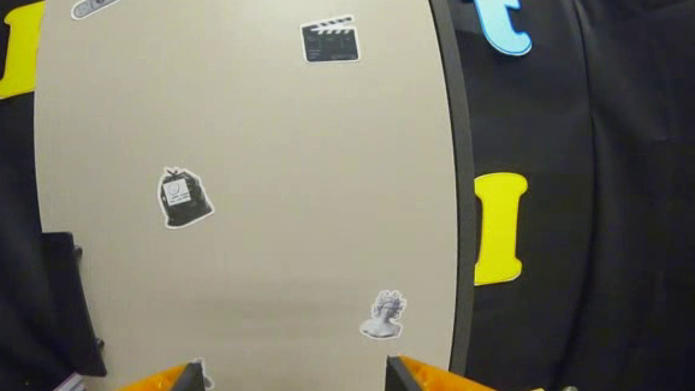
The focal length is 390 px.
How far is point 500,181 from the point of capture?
979 millimetres

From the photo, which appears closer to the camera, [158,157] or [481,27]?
[158,157]

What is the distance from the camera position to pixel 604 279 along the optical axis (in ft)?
3.164

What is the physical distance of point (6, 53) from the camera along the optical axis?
2.221 ft

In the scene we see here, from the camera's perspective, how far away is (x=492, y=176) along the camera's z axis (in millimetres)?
976

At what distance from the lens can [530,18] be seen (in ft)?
3.121

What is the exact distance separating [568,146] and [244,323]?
1.020m

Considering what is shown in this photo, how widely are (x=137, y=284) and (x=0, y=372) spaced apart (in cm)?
91.5

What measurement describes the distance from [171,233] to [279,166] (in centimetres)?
11.6

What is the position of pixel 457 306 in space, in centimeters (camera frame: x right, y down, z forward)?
(10.6, 11.7, 34.7)

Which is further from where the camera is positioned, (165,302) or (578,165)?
(578,165)

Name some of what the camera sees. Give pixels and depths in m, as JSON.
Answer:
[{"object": "tall beige shoe cabinet door", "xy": [245, 208], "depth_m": 0.322}]

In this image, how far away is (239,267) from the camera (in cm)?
32.5

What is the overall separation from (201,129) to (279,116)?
0.068 metres

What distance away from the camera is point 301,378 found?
33.9 centimetres

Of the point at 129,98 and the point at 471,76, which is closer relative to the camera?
the point at 129,98

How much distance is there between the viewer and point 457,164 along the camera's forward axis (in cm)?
34.0

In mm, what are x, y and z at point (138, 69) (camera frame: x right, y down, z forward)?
(-181, -131, 299)
